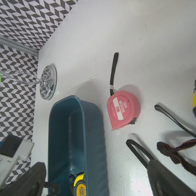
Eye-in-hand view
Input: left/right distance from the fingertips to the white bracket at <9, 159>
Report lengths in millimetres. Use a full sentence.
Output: Measured left/right from the fingertips, the white bracket at <9, 159> sits 132 millimetres left.
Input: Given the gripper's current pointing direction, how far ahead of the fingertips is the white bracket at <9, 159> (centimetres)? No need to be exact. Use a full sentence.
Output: Moving straight along its axis, the tool tip reaches the level of the white bracket at <9, 159> after 6 centimetres.
